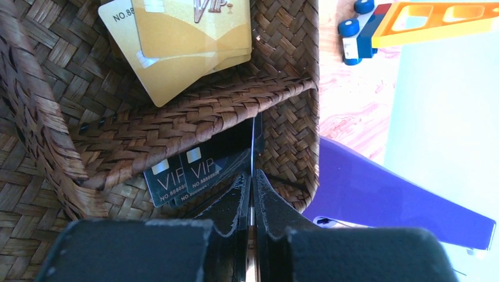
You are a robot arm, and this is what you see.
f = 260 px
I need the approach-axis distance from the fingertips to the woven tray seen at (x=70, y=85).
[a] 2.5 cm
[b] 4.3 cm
a
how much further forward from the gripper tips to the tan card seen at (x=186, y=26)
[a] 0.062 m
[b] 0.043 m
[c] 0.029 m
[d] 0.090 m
a
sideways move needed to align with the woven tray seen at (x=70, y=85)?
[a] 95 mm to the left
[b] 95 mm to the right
a
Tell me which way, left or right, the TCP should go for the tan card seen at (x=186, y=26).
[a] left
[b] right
a
